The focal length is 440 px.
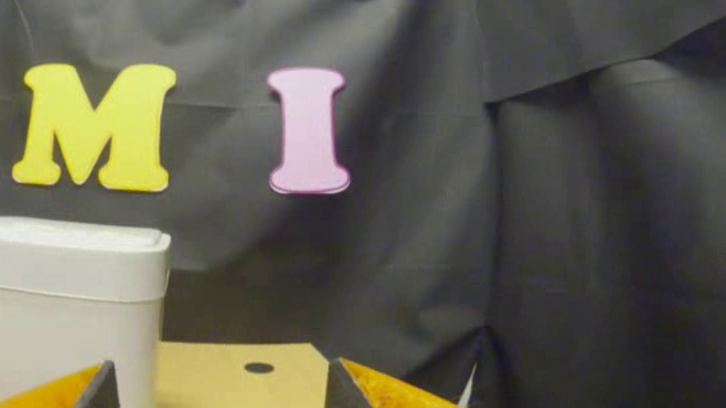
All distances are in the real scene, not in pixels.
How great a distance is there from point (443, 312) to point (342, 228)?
320mm

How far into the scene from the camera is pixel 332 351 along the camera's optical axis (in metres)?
0.90

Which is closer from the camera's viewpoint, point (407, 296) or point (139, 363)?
point (139, 363)

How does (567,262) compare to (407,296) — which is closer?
(567,262)

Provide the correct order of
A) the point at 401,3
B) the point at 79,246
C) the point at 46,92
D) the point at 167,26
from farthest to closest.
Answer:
the point at 401,3
the point at 167,26
the point at 46,92
the point at 79,246

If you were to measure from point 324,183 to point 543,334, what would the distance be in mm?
575

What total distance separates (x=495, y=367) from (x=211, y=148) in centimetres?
83.1

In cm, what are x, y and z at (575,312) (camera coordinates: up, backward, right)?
(-22.3, -69.8, 41.2)

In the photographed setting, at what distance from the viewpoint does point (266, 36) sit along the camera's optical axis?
87.7 centimetres

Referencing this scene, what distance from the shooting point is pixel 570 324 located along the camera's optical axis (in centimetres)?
70.5

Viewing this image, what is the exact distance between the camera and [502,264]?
2.963 feet

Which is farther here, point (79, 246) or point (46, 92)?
point (46, 92)

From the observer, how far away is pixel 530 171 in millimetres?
839

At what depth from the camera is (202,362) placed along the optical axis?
0.70 metres

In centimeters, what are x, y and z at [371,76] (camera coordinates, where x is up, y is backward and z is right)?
(31.2, -90.2, 3.0)

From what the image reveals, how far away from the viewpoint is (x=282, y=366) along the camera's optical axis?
0.73 m

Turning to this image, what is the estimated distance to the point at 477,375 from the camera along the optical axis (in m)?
0.92

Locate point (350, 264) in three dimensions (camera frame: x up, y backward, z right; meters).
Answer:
(-0.147, -0.910, -0.024)

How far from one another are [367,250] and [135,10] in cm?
82.4

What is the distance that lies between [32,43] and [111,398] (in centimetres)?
99.3

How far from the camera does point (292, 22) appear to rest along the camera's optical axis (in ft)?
2.92

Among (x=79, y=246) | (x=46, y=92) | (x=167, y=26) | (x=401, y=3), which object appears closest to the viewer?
(x=79, y=246)

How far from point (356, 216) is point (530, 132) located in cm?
42.5
